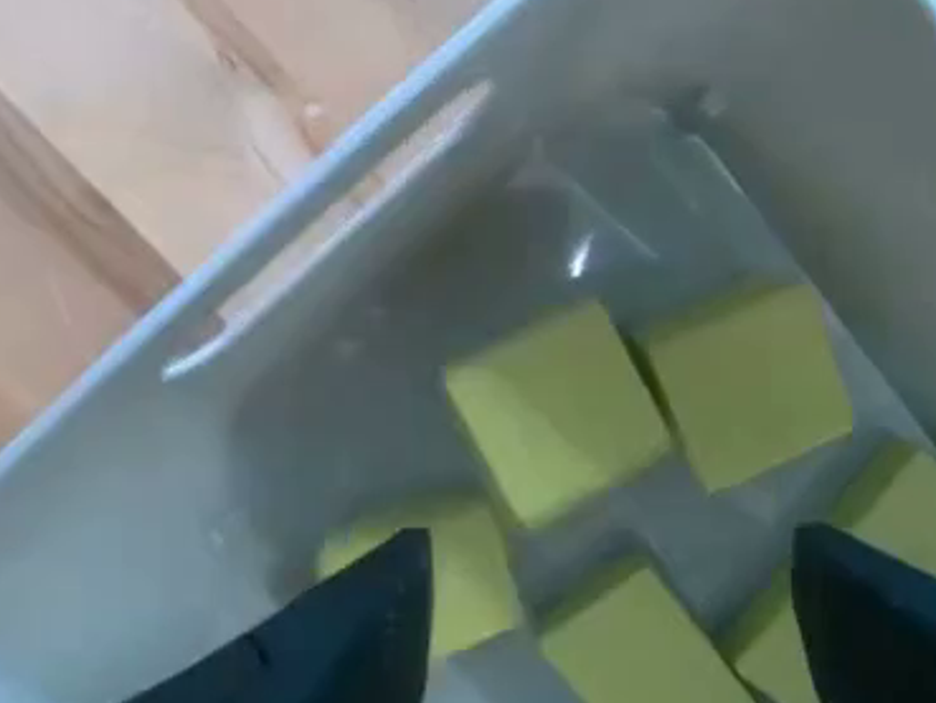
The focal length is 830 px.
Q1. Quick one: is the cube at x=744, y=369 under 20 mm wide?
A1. Nope.

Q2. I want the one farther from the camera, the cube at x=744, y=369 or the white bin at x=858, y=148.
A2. the cube

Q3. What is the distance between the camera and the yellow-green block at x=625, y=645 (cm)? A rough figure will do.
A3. Roughly 18 cm.

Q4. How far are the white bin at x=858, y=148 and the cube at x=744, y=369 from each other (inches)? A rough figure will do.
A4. ~2 in

